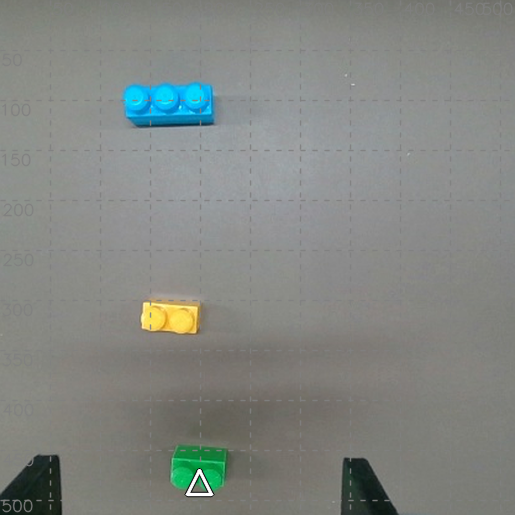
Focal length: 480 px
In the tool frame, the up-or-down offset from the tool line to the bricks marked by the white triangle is 195 millimeters down.
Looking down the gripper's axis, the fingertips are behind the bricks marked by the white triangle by 370 millimeters.
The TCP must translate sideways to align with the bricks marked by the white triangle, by 30 millimeters left.
